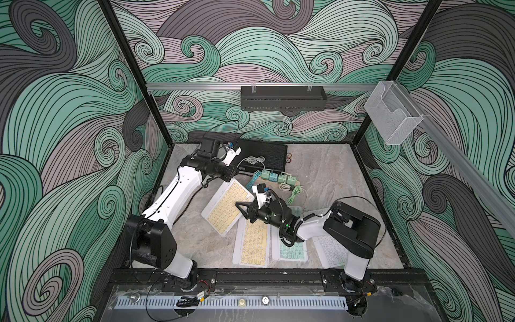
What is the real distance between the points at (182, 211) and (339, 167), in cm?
87.7
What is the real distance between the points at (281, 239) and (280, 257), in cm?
16.4
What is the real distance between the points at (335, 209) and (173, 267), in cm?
47.1
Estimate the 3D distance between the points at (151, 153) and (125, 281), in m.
0.599
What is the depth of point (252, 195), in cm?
79.6
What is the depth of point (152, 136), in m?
1.082
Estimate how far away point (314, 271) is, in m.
0.780
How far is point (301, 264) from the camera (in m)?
0.791
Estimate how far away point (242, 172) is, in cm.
108.7
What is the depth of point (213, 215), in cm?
87.0
